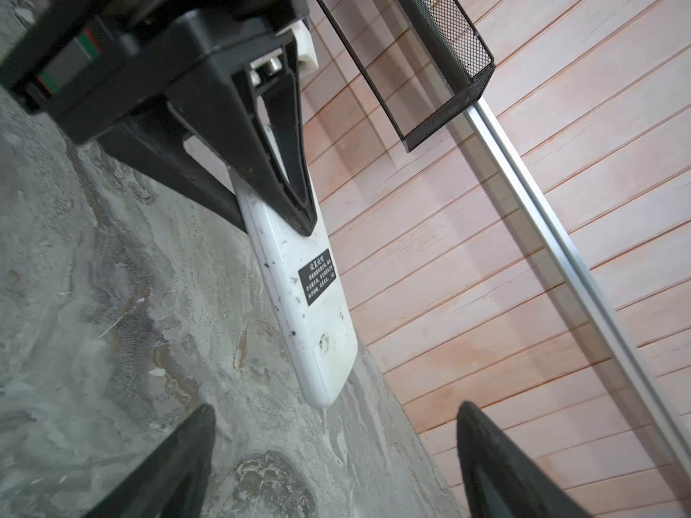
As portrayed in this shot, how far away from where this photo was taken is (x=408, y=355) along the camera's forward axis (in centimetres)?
59.9

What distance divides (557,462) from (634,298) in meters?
0.31

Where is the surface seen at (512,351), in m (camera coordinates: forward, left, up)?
(0.552, -0.308, -0.160)

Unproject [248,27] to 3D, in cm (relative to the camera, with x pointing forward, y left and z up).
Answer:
(9.1, 3.1, 7.0)

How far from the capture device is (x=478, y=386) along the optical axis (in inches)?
22.70

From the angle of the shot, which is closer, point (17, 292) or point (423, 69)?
point (17, 292)

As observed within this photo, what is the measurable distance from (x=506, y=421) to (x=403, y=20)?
721mm

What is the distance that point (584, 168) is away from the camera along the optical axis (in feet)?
1.57

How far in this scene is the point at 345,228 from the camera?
59.0cm

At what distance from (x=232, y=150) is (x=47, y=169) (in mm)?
263

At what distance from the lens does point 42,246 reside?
0.21m

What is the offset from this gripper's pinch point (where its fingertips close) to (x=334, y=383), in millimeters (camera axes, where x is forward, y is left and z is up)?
(54, 1, -11)

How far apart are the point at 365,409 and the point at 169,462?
17.87 inches

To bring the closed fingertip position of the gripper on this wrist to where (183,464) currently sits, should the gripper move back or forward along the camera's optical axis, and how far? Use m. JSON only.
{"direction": "back", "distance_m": 0.028}

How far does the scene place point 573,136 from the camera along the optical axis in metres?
0.48

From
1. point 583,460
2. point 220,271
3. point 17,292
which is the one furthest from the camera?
point 583,460

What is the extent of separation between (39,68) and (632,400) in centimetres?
77.3

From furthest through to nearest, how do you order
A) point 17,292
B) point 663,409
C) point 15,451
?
1. point 663,409
2. point 17,292
3. point 15,451

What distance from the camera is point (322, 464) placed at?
0.34 meters

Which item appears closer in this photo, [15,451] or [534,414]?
[15,451]

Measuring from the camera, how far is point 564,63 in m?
0.46

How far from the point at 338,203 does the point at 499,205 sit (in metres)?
0.29

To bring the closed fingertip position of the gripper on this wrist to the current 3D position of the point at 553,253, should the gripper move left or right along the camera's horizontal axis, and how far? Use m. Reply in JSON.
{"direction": "right", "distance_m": 0.330}

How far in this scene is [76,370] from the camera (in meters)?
0.19

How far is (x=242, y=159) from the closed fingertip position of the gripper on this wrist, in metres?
0.09

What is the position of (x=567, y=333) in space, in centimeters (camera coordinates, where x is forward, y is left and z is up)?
(52.5, -38.7, -12.2)

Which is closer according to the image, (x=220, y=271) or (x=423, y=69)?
(x=220, y=271)
